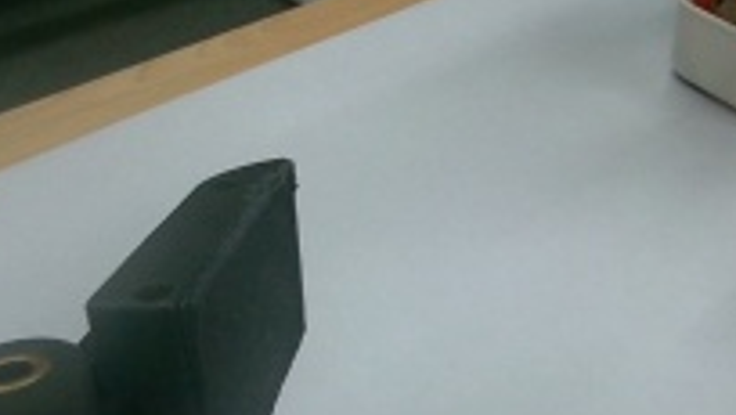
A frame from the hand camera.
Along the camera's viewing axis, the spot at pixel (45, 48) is 1806 mm out.
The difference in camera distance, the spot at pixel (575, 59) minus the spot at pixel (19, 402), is 399 mm.
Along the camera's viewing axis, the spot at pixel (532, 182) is 382 mm out.
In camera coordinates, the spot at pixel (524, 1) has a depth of 524 mm.
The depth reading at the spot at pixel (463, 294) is 328 mm.
